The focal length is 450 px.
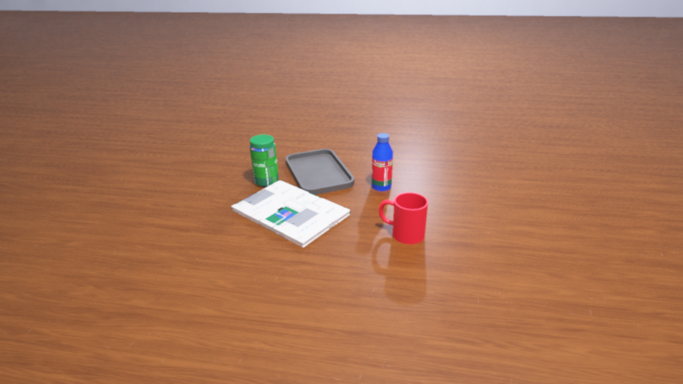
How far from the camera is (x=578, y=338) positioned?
0.743 m

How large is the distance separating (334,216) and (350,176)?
0.197m

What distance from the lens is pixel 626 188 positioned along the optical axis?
116.1cm

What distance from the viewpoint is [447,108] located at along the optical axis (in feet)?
5.555

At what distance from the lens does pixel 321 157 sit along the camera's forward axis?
1.342 m

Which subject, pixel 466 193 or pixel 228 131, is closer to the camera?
pixel 466 193

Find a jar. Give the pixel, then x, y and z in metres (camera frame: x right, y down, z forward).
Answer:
[264, 160], at (-0.200, -0.082, 1.153)

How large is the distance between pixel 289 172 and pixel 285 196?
15.5cm

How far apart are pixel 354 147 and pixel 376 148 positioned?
28.6 centimetres

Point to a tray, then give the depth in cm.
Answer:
(319, 171), 126.3 cm

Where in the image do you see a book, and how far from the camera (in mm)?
(291, 212), 1065 mm

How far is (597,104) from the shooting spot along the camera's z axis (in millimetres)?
1709

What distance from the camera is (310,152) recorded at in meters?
1.345

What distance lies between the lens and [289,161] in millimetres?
1288

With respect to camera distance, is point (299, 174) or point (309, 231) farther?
point (299, 174)

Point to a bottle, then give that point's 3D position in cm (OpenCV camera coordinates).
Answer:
(382, 164), at (10.3, -7.1, 113.0)

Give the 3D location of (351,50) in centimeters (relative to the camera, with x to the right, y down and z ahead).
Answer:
(5.8, -80.1, 252.1)

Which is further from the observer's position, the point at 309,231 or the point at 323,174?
the point at 323,174

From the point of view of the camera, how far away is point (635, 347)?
2.383 feet

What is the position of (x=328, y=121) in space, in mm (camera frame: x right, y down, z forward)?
(-48, -253, 1599)

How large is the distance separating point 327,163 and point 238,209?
1.093ft
